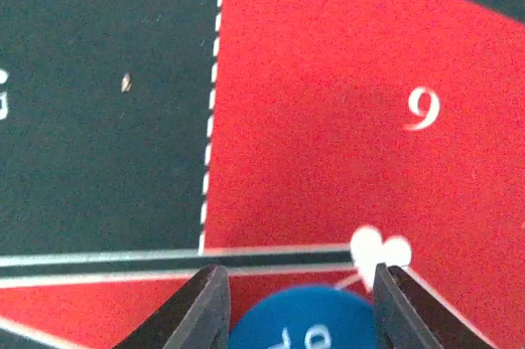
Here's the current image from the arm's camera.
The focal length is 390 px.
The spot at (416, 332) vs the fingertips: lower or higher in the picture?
lower

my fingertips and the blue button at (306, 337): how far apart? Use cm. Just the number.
1.3

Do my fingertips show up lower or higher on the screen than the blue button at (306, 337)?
higher

